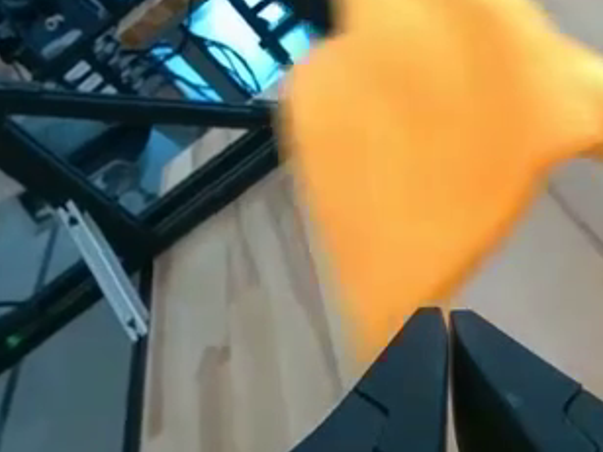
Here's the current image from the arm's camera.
depth to point (312, 451) (mm) = 62
point (198, 26) depth (from camera) (mm) = 1677
sensor-to-point (179, 16) distance (mm) = 1617
depth to point (537, 255) (mm) = 385
far object point (590, 284) vs point (192, 106) = point (192, 106)
